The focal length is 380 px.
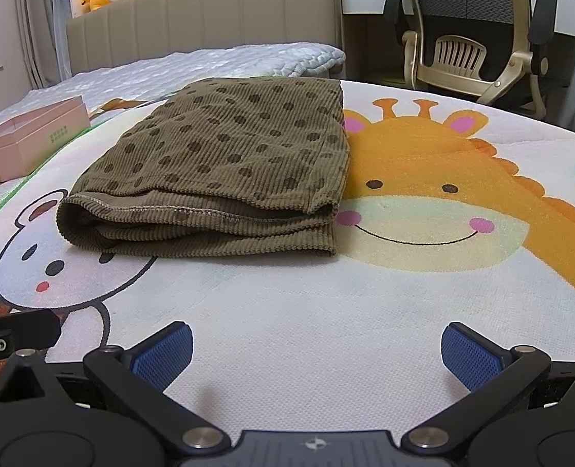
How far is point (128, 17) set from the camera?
4.787 ft

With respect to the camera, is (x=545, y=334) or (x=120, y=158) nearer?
(x=545, y=334)

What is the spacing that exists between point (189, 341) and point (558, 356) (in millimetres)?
160

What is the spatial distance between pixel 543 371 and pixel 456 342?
0.050 meters

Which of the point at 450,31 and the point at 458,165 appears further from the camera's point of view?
the point at 450,31

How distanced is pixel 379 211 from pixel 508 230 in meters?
0.090

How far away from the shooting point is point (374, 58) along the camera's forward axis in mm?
1496

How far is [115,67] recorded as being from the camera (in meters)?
1.595

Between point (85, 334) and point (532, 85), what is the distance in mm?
1153

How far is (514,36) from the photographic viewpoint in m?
0.813

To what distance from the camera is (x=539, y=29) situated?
722 mm

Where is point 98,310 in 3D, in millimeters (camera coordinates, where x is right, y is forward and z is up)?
(-114, 207, -45)

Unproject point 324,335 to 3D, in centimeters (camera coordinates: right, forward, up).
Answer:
(1.7, 17.6, -4.8)

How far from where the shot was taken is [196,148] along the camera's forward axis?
0.878 feet

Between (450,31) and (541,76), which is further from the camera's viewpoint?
(450,31)

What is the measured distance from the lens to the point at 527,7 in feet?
2.409

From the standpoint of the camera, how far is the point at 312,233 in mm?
222
